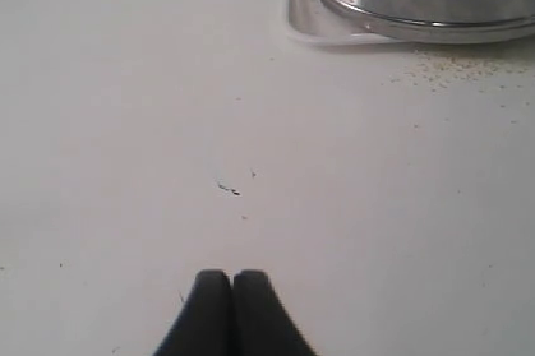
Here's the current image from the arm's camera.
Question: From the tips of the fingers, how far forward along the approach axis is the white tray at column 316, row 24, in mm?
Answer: 332 mm

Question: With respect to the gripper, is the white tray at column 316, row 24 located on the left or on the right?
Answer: right

